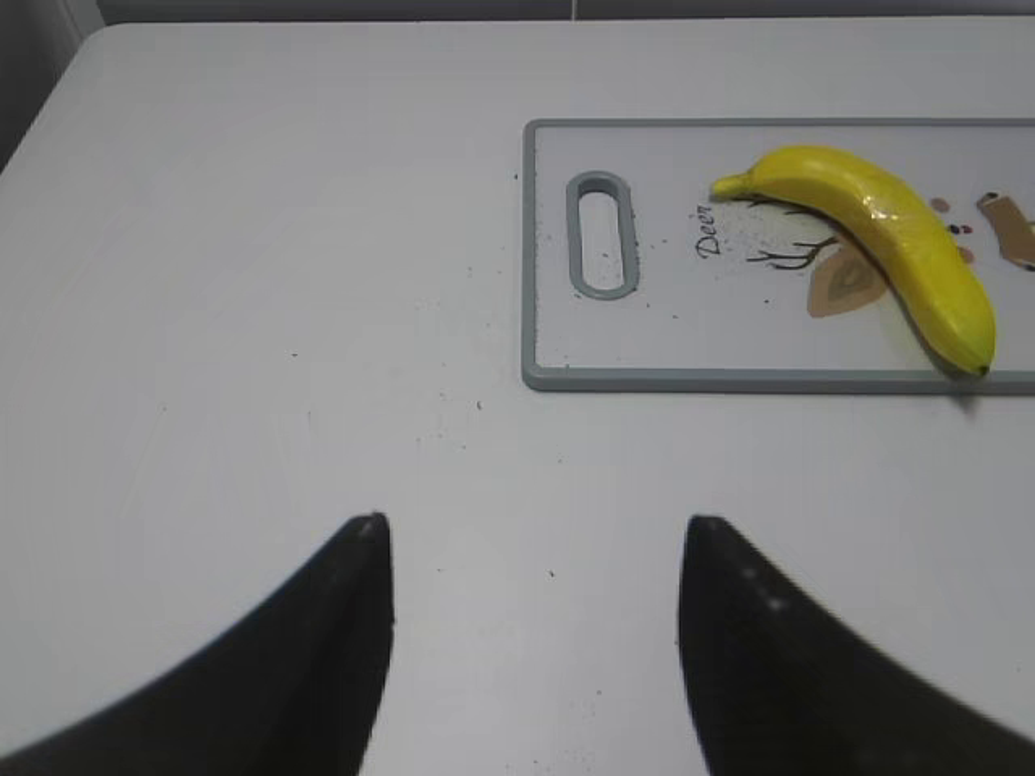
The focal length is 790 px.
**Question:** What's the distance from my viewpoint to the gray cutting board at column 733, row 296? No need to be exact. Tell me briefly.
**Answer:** Close to 17 in.

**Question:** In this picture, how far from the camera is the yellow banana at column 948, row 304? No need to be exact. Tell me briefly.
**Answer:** Looks like 16 in.

